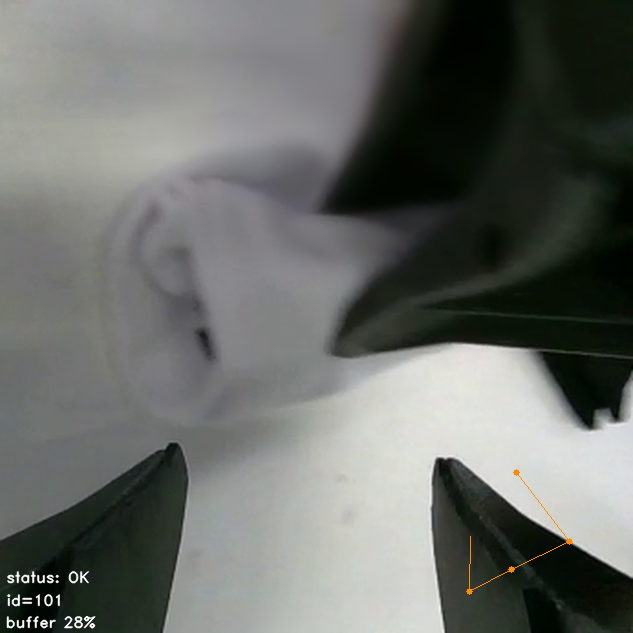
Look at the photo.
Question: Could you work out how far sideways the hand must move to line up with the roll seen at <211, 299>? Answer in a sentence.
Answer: The off-center distance of the roll seen at <211, 299> from the gripper centerline is 20mm to the left.

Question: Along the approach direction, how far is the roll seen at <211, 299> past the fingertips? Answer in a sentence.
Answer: The roll seen at <211, 299> lies ahead of the gripper tips, along the gripper axis, by 27mm.

